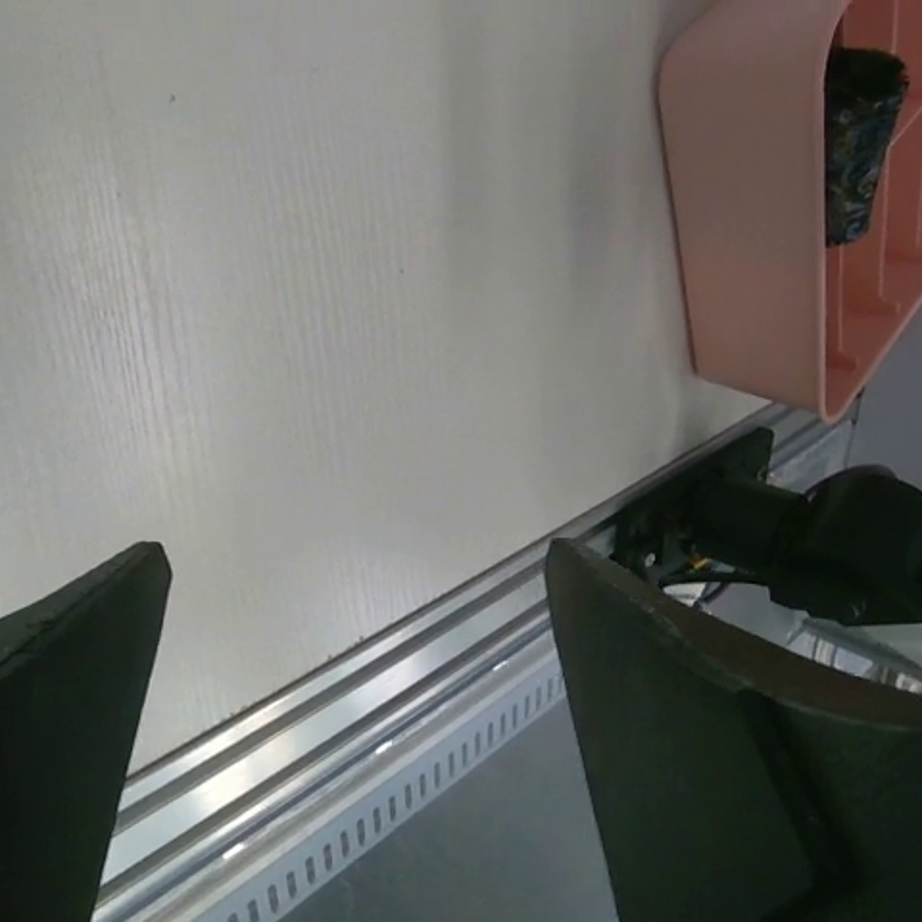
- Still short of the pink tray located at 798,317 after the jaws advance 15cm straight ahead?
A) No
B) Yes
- B) Yes
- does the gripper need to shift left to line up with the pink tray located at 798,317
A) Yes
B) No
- B) No
